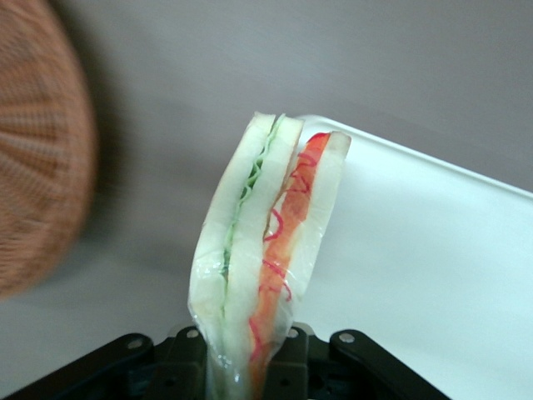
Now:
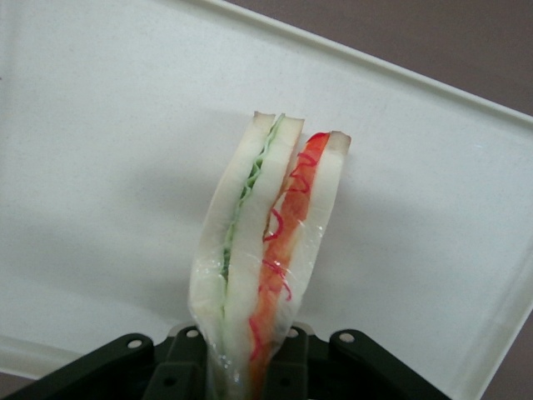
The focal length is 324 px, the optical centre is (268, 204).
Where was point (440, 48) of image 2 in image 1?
out of view
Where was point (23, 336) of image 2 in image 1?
hidden
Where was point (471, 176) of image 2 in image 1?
out of view
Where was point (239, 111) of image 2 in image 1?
[429, 221]
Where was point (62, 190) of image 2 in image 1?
hidden
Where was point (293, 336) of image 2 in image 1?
on the gripper
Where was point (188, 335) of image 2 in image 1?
on the gripper
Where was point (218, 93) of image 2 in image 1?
[416, 209]
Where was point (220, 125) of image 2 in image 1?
[414, 229]
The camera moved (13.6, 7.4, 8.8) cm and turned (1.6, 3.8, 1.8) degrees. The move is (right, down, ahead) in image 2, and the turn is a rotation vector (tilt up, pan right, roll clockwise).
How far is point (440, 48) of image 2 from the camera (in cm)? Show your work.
In image 1: out of view, so can't triangulate
Depth ~ 18.8 cm
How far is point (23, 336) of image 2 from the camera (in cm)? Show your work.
In image 1: hidden, so can't triangulate
Depth ~ 22.5 cm
